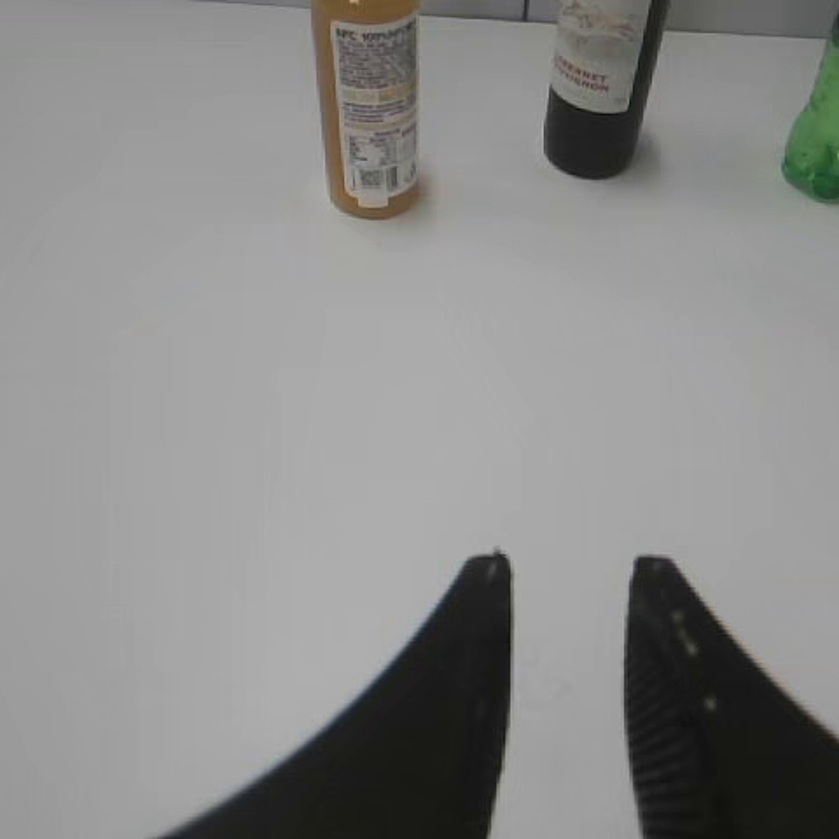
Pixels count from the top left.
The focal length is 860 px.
Distance from the claw tips to the bottle at pixel 364,35 is estimated at 347 mm.
